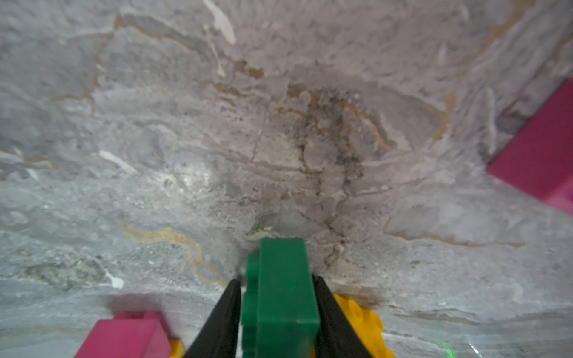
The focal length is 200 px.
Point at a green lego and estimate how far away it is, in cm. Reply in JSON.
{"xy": [281, 317], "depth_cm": 6.4}
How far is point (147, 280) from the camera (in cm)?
9.8
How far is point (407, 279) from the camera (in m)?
0.100
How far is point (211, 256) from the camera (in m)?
0.091
